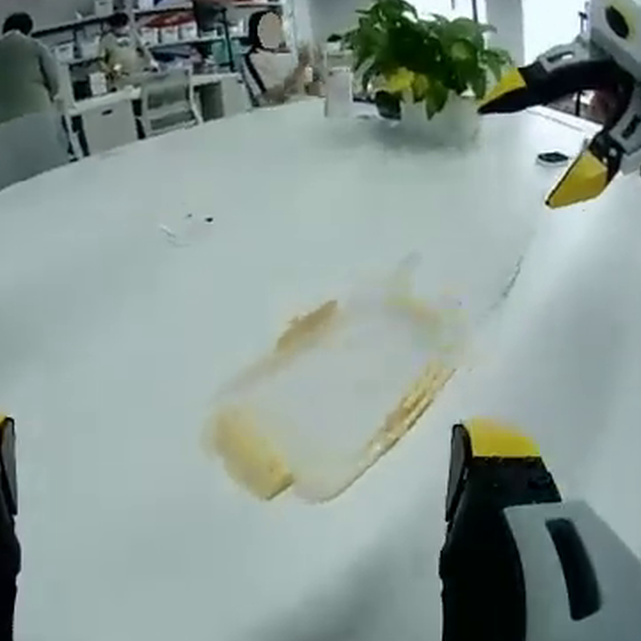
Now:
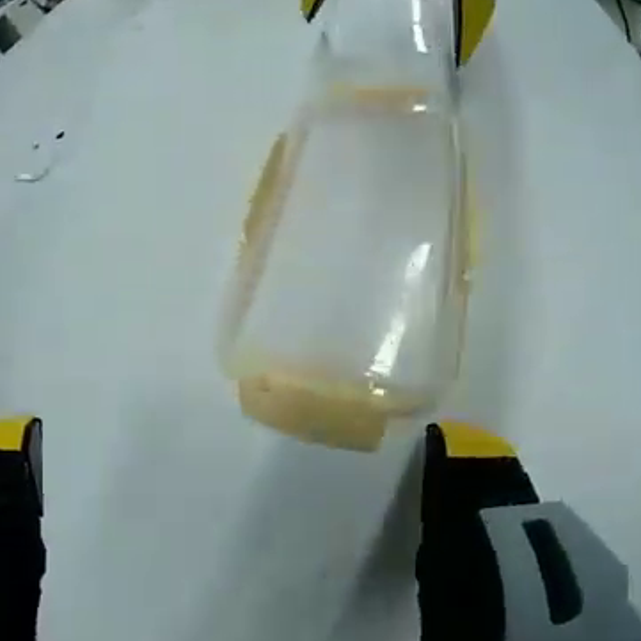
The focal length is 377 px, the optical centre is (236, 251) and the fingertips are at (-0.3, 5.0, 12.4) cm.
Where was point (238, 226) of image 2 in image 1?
[275, 337]
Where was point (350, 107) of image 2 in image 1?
[393, 308]
